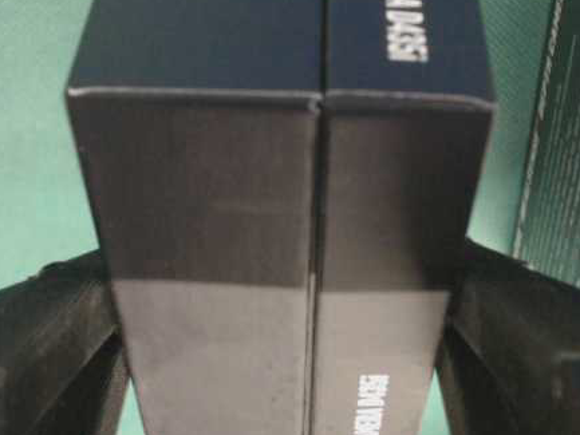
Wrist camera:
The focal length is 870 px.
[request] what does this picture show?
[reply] a close-up of a dark boxy object with some white printing between two gripper fingers, over a green surface.
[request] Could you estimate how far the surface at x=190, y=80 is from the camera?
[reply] 3.7 inches.
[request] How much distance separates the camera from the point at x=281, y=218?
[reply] 4.2 inches.
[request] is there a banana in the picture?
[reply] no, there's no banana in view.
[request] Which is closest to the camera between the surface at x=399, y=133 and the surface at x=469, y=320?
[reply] The surface at x=399, y=133.
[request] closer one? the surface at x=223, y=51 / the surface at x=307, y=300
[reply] The surface at x=223, y=51.
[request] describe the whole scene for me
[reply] a dark, boxy object with white lettering fills the middle of the view, with a dark gripper finger on each side of it. behind it is a green surface, and a dark item with fine lines sits along the right edge. the picture is a bit blurry.
